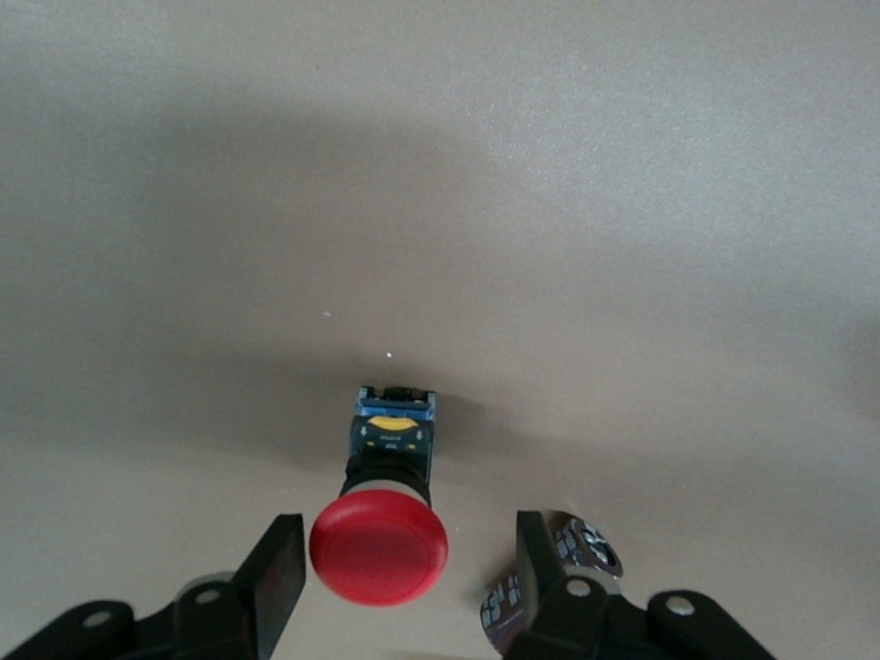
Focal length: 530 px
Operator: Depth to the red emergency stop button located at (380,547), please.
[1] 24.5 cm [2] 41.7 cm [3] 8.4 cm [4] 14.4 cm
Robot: 4
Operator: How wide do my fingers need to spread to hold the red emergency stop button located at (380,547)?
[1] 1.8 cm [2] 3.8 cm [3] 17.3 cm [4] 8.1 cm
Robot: 2
